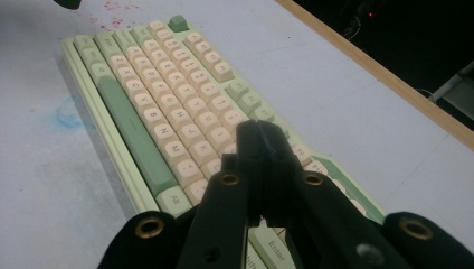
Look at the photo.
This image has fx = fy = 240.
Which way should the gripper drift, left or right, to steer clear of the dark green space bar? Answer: Right
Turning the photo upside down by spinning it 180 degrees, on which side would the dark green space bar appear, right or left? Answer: Right
